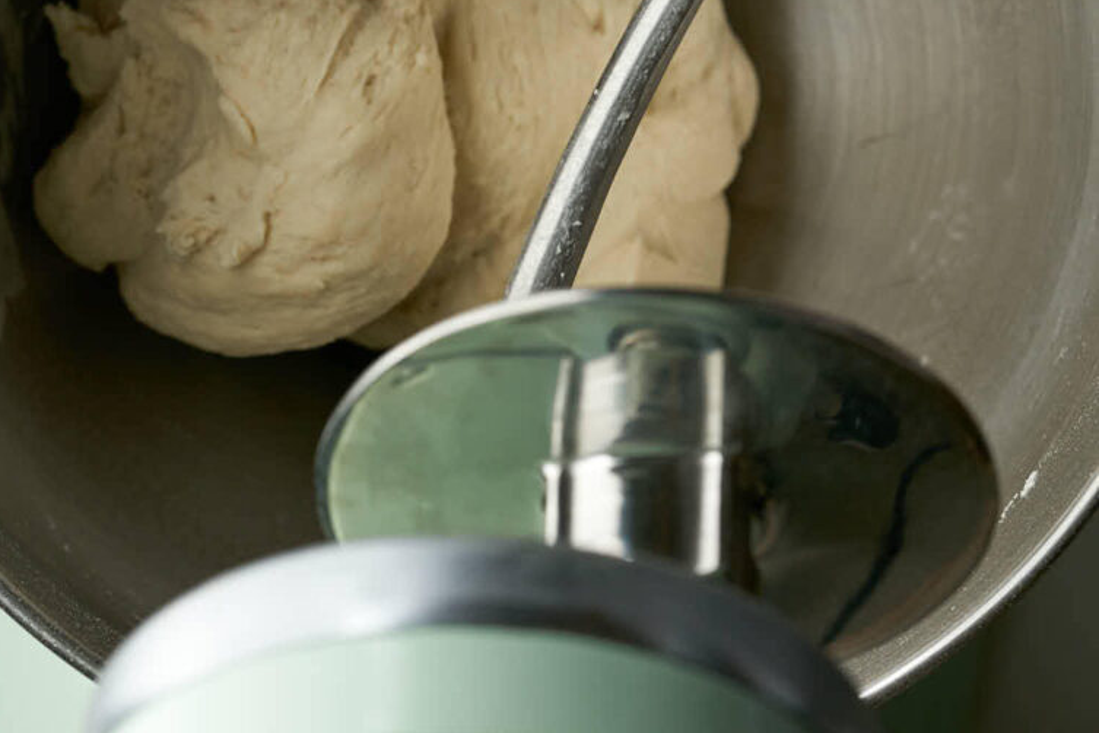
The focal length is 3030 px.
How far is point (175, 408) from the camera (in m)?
0.631
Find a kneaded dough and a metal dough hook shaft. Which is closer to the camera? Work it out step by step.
Kneaded dough: at (367, 76), depth ≈ 62.2 cm
Metal dough hook shaft: at (656, 44), depth ≈ 53.2 cm
Depths: 53.2 < 62.2
Closer to the camera: metal dough hook shaft
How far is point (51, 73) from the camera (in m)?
0.650
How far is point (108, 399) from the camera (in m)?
0.617
